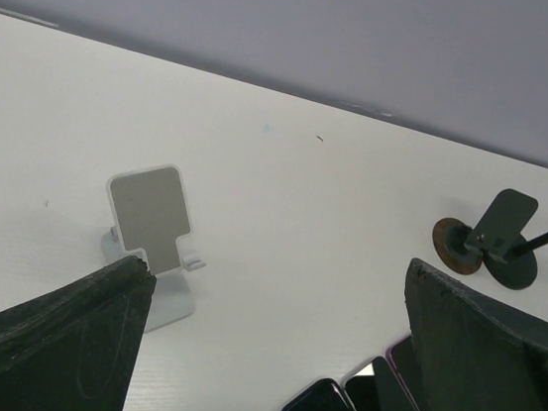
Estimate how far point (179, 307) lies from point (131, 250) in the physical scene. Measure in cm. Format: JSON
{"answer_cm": 10.2}
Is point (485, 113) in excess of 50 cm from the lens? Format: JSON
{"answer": true}
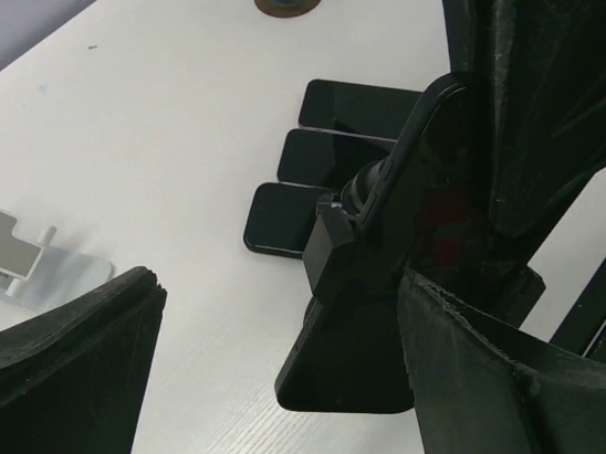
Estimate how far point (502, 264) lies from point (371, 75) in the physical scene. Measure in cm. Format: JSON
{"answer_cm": 43.4}
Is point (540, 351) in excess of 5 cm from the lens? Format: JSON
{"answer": true}
